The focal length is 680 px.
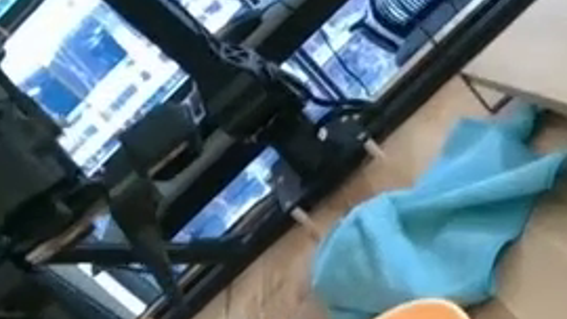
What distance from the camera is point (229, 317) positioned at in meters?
0.678

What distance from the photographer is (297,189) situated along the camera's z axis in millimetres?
766

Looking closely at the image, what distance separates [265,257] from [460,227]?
326 mm

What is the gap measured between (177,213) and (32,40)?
268.2 cm

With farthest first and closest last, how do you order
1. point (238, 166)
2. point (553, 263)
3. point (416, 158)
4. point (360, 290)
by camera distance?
point (238, 166) > point (416, 158) > point (360, 290) > point (553, 263)

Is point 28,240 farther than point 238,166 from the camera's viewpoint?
No

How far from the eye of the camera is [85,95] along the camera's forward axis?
3544mm

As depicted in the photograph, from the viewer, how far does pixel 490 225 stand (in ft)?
1.432

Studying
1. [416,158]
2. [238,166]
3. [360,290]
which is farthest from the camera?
[238,166]

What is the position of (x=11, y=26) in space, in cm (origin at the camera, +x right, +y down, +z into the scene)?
(-130.2, -63.0, 343.6)

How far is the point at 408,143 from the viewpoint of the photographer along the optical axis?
26.64 inches

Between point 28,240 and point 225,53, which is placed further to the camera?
point 225,53

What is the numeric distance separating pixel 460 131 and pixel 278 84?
0.240 metres

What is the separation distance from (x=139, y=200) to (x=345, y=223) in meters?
0.165

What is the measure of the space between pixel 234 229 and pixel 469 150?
0.384 meters

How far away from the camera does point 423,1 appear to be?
2.855 m

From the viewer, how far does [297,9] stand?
109.7 centimetres

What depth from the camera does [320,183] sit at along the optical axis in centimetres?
75.0

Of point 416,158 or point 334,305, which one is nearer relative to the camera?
point 334,305

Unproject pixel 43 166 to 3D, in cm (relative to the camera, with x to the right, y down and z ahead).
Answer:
(-13.0, 0.5, 37.8)

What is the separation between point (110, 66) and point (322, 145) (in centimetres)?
293.6

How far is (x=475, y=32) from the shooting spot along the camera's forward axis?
29.53 inches

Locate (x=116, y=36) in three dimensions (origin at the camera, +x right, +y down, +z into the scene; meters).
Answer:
(-0.816, -0.595, 3.496)
